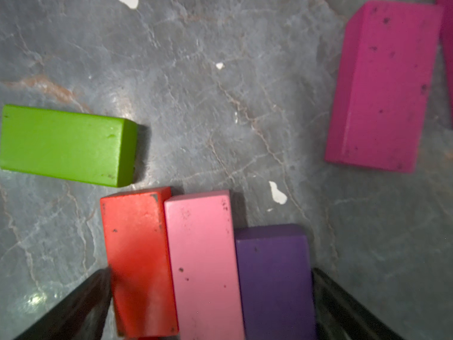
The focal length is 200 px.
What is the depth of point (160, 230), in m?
0.09
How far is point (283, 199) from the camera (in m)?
0.10
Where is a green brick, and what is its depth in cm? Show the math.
Position in the image: (65, 144)
Opposite edges: (0, 138), (136, 154)
Span in the image = sqrt((136 - 0)**2 + (154 - 138)**2) = 137 px
True span ~ 6.2 cm
Distance from the camera = focal length * true span / span in the image = 200 * 6.2 / 137 = 9.1 cm
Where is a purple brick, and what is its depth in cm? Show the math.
Position in the image: (272, 281)
Opposite edges: (240, 289), (311, 282)
Span in the image = sqrt((311 - 240)**2 + (289 - 282)**2) = 71 px
True span ~ 2.9 cm
Distance from the camera = focal length * true span / span in the image = 200 * 2.9 / 71 = 8.2 cm
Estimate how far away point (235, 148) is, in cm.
9.8
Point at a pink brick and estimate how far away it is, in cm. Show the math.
Position in the image: (201, 258)
Opposite edges: (172, 273), (237, 266)
Span in the image = sqrt((237 - 172)**2 + (273 - 266)**2) = 65 px
True span ~ 2.8 cm
Distance from the camera = focal length * true span / span in the image = 200 * 2.8 / 65 = 8.6 cm
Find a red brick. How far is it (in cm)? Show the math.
Position in the image: (139, 258)
Opposite edges: (109, 266), (169, 261)
Span in the image = sqrt((169 - 109)**2 + (266 - 261)**2) = 60 px
True span ~ 2.8 cm
Distance from the camera = focal length * true span / span in the image = 200 * 2.8 / 60 = 9.3 cm
